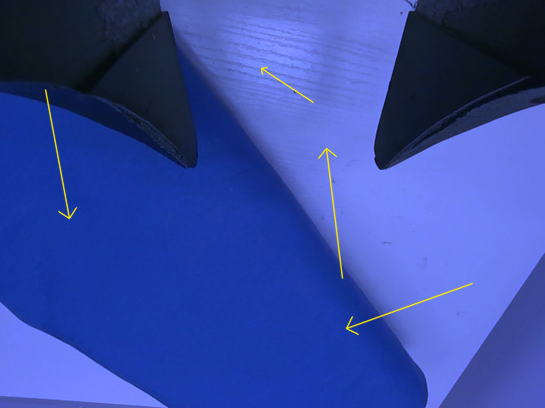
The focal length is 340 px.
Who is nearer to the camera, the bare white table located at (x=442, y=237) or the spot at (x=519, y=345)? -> bare white table located at (x=442, y=237)
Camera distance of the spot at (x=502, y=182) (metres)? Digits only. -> 0.249
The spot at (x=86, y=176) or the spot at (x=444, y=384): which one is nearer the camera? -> spot at (x=86, y=176)
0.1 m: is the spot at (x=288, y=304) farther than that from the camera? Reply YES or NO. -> YES.
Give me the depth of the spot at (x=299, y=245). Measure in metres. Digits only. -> 0.221
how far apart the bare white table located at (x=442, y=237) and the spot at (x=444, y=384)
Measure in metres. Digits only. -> 0.214
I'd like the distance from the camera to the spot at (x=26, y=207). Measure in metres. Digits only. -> 0.193
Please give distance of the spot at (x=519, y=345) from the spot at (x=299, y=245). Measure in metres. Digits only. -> 0.274
